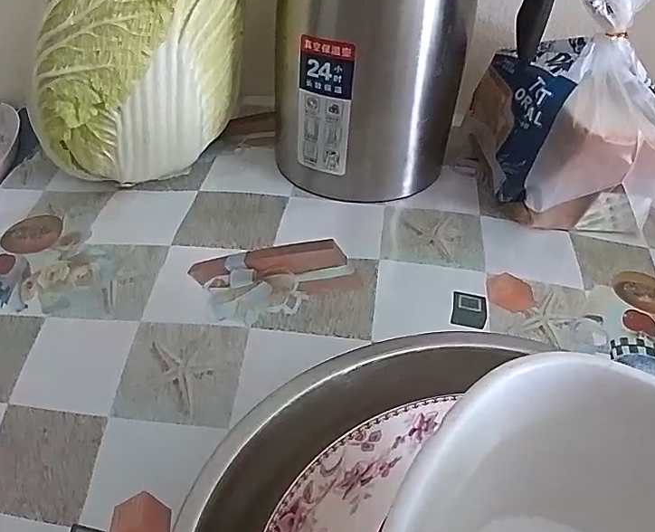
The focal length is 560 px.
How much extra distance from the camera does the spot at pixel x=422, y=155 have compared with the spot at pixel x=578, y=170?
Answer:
Roughly 6.0 cm.
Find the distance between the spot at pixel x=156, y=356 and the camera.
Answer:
Roughly 28.8 cm.
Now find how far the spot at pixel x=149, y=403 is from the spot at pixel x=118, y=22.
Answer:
Roughly 21.4 cm.
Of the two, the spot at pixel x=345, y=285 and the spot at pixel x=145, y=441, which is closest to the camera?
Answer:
The spot at pixel x=145, y=441.
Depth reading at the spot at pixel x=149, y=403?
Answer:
Roughly 26.7 cm.
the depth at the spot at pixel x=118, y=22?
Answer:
Roughly 28.4 cm.
